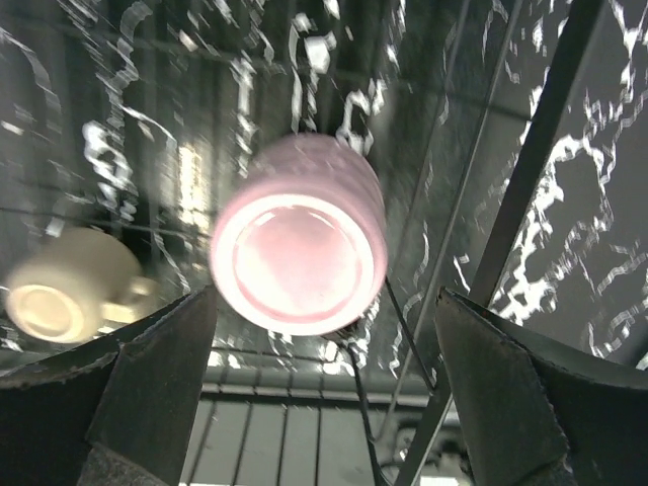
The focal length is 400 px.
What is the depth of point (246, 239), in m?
0.17
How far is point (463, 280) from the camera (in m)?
0.31
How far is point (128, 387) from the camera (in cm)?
8.5
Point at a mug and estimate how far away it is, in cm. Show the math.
Pixel: (84, 280)
Opposite edges: (42, 248), (102, 324)
Span in pixels = √((102 − 42)² + (324 − 248)²) = 97 px
Actual span ≈ 5.9 cm
Distance from the camera = focal length × actual span / span in pixels = 400 × 5.9 / 97 = 24.3 cm
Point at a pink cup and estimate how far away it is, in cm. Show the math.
Pixel: (300, 247)
Opposite edges: (237, 193), (380, 286)
Span in pixels = √((380 − 237)² + (286 − 193)²) = 171 px
Actual span ≈ 7.8 cm
Distance from the camera = focal length × actual span / span in pixels = 400 × 7.8 / 171 = 18.2 cm
